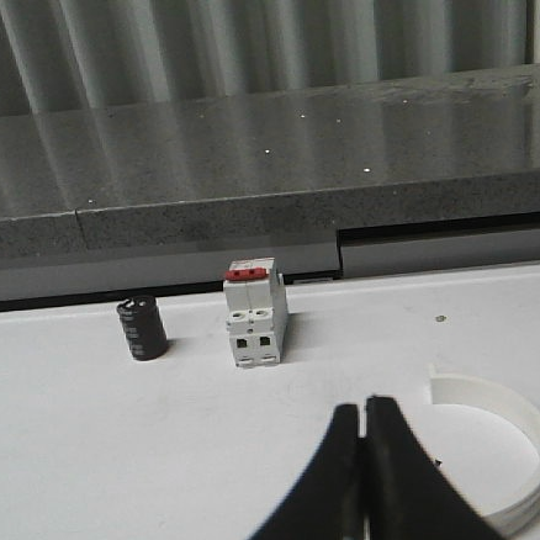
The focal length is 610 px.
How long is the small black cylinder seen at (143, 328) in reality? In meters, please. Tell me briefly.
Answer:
Around 0.052 m long.
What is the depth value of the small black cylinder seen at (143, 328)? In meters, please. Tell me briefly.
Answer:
0.482 m or so.
